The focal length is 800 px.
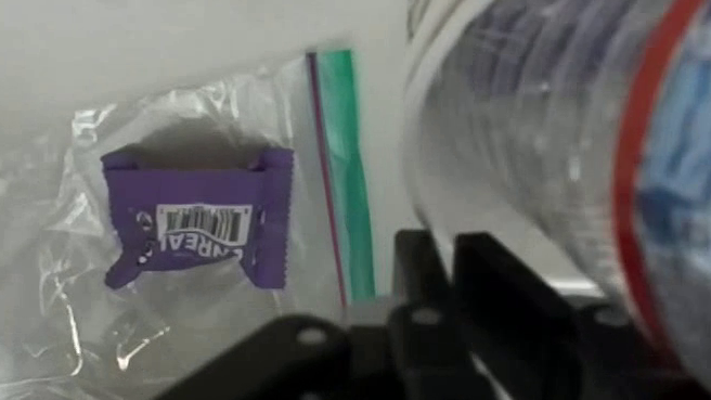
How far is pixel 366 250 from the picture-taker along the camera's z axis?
29.3 centimetres

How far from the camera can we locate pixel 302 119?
0.870 feet

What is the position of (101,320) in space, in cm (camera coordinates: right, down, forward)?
(-9.1, 4.3, 27.8)

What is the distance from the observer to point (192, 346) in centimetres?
29.5

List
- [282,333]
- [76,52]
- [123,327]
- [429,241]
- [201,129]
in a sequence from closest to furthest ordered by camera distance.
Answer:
1. [282,333]
2. [429,241]
3. [76,52]
4. [201,129]
5. [123,327]

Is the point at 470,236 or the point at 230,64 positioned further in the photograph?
the point at 230,64

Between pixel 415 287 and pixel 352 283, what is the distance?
15.2 centimetres

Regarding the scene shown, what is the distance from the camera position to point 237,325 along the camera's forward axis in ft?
0.970

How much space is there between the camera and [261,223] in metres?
0.266

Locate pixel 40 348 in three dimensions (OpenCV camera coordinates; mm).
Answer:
(-113, 53, 278)

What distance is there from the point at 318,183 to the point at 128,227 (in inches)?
2.59

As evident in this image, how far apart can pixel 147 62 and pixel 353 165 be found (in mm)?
78

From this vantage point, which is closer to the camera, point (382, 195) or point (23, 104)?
point (23, 104)

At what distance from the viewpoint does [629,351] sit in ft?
0.392

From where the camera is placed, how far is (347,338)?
0.400ft

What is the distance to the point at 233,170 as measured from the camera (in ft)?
0.831

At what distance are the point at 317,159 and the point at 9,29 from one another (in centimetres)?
10.5

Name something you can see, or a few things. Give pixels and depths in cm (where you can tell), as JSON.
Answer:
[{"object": "purple wrapped snack", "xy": [195, 223], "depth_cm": 25.2}, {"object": "clear zip bag", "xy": [40, 237]}]
